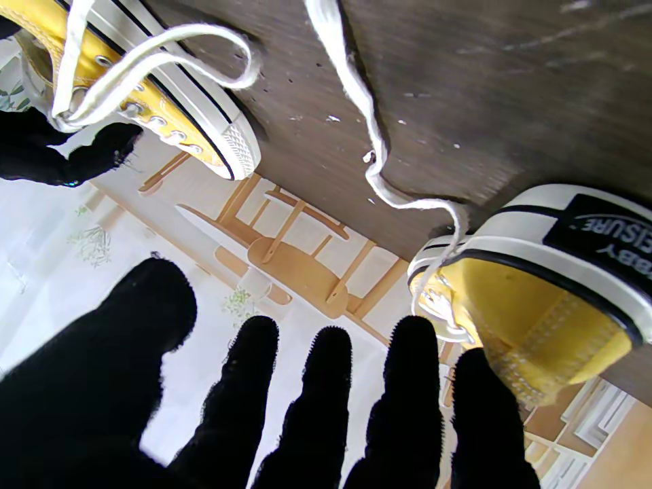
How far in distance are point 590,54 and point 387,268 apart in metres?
0.401

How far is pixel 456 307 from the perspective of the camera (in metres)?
0.193

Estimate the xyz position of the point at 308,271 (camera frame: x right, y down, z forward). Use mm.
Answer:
(-26, 37, 500)

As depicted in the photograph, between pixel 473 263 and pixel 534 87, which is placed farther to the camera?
pixel 473 263

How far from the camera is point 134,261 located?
0.561 metres

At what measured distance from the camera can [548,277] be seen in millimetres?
117

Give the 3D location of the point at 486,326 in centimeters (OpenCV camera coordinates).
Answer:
(5.2, 2.7, 12.6)

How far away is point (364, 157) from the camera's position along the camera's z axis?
227 mm

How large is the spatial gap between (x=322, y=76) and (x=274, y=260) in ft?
1.216

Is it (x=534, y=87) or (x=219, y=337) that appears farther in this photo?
(x=219, y=337)

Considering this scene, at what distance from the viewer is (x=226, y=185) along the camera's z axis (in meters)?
0.569

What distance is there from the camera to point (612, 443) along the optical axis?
0.425 meters

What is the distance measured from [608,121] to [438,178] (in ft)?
0.304

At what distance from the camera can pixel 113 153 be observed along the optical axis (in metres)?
0.221

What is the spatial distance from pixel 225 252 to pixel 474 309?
450 millimetres

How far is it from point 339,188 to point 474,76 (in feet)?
0.766

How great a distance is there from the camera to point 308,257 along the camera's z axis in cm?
50.6

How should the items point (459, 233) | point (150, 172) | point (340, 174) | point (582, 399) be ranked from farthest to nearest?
point (150, 172) → point (582, 399) → point (340, 174) → point (459, 233)

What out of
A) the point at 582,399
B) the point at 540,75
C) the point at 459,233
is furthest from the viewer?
the point at 582,399

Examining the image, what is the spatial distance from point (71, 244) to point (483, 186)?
25.83 inches

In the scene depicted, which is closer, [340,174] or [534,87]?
[534,87]

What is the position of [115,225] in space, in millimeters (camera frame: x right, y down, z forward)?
(-349, -31, 587)

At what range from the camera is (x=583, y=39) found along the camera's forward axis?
82 millimetres
